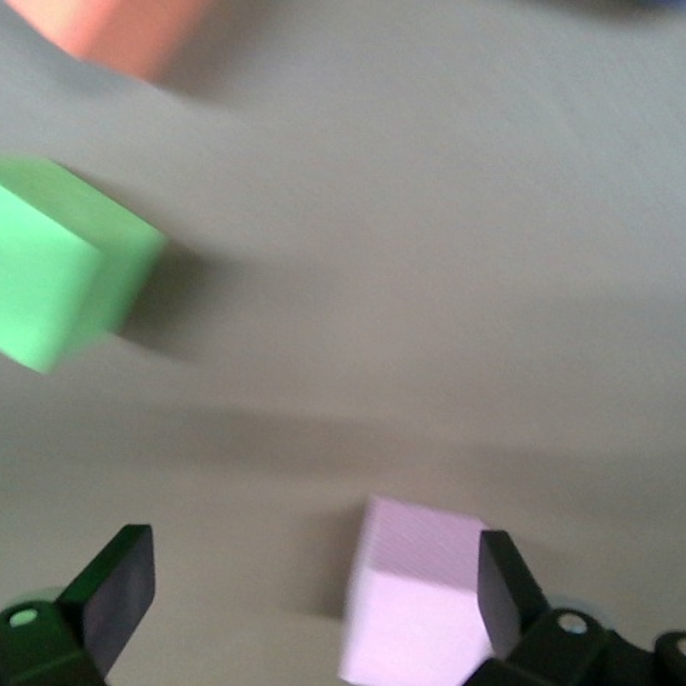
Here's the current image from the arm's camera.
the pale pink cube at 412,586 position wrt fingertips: right: 37 mm, then down: 48 mm, then forward: 74 mm
